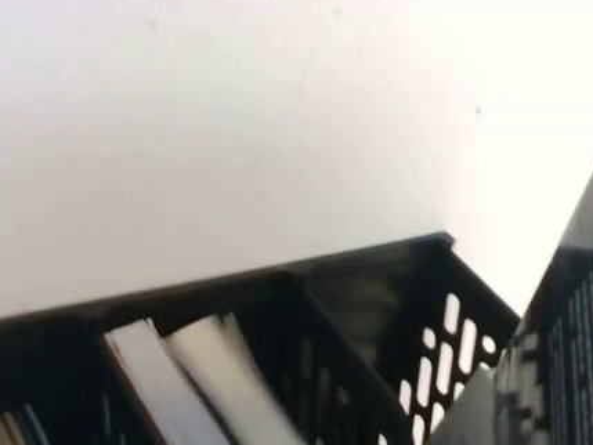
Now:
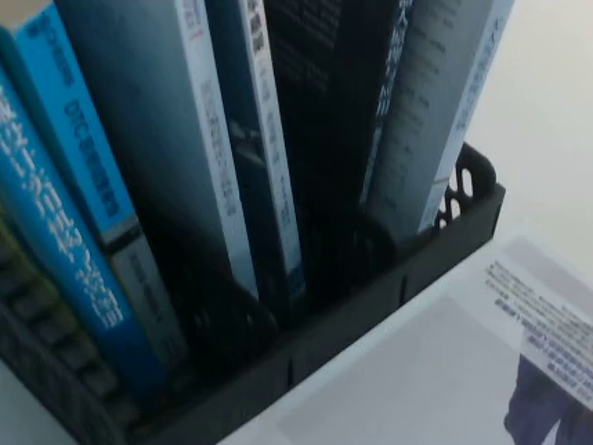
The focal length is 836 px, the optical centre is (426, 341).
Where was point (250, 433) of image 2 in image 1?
out of view
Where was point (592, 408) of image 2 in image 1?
out of view
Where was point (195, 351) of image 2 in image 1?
out of view
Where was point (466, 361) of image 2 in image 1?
out of view
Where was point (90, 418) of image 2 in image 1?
out of view
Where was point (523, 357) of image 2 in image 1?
out of view
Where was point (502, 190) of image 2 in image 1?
out of view
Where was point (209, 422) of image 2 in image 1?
out of view
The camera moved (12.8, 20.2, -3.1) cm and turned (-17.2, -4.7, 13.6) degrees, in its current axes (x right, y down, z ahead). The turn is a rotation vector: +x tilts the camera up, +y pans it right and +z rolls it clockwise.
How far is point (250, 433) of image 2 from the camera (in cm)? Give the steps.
In image 1: out of view, so can't triangulate
Depth by eye ≈ 42.1 cm
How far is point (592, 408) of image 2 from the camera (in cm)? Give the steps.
In image 1: out of view, so can't triangulate
Depth by eye ≈ 45.3 cm
